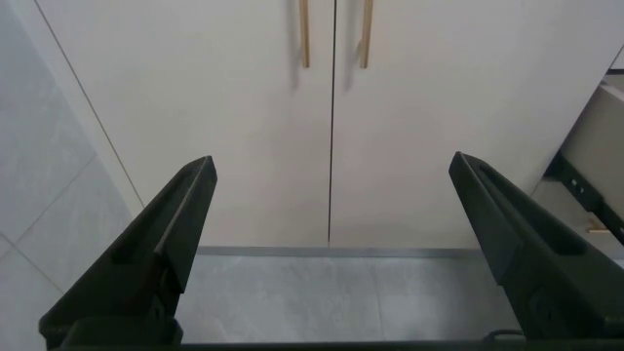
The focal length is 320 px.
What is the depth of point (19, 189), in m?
0.439
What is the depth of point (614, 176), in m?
0.477
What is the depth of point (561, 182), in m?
0.611
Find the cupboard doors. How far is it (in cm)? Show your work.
Location: (409, 127)
Opposite edges: (333, 123), (572, 123)
Span in the image = 572 - 333 = 239 px
Real span ≈ 40.9 cm
Distance from the camera = focal length × real span / span in the image = 320 × 40.9 / 239 = 54.8 cm
